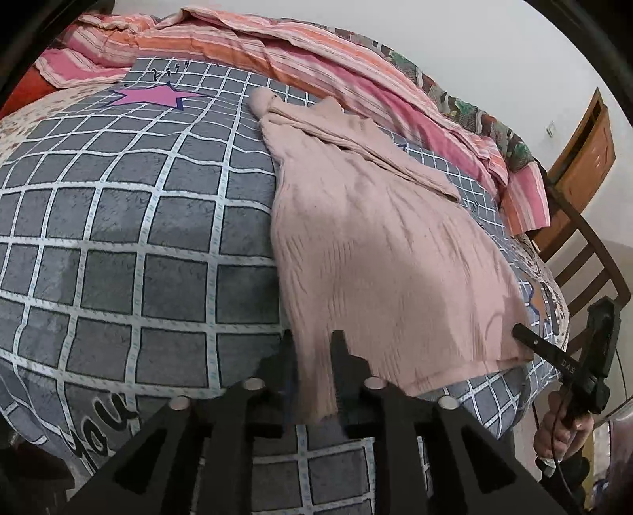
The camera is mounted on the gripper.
The spot at pixel (387, 212) lies at roughly 19.6 centimetres from the camera.
The spot at pixel (118, 328) is at a depth of 8.4 centimetres.
The distance from the camera to the spot at pixel (162, 396) is 8.2 centimetres.
The range from the camera to the spot at pixel (317, 477) is 9.5 centimetres.
Of the spot at pixel (355, 77) and the spot at pixel (157, 163), the one farther from the camera is the spot at pixel (355, 77).
